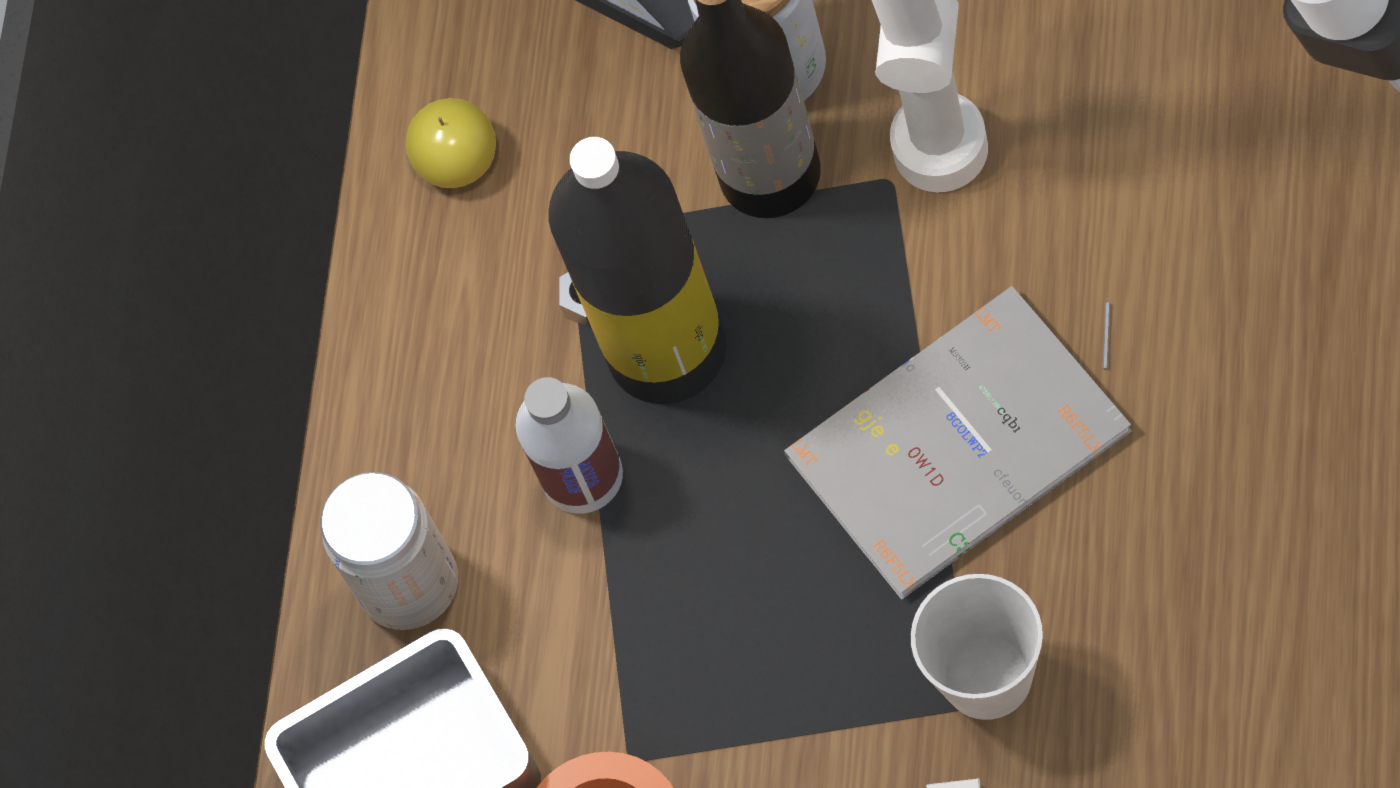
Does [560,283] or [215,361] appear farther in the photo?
[215,361]

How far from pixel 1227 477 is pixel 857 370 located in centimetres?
27.7

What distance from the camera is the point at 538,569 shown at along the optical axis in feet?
9.58

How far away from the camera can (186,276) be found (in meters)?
3.27

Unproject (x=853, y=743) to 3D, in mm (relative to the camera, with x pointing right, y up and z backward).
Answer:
(106, -242, -2833)

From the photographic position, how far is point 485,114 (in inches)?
119.32

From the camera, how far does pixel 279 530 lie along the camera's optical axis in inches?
140.02

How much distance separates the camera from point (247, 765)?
11.422ft

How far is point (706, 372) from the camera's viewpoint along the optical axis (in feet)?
9.64

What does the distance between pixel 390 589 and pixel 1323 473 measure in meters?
0.65

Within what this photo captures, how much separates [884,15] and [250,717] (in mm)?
1020

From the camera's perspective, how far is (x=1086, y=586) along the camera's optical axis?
112.31 inches

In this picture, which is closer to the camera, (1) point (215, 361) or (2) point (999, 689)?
(2) point (999, 689)

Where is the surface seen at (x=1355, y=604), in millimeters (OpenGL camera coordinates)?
(451, -145, -2818)

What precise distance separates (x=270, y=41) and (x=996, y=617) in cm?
98.5

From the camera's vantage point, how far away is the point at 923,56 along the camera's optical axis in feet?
9.22

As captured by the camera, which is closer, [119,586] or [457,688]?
[457,688]
